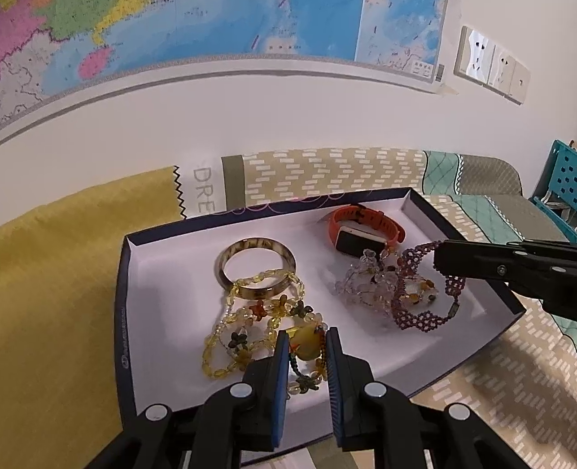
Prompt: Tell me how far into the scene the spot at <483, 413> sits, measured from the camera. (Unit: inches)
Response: 5.0 inches

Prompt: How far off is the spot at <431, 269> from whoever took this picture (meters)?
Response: 0.235 meters

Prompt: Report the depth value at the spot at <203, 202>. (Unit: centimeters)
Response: 29.2 centimeters

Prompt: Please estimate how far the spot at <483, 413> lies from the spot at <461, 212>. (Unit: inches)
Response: 10.3 inches

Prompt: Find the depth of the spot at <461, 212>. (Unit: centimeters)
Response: 31.6 centimeters

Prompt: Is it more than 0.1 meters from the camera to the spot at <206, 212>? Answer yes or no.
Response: Yes

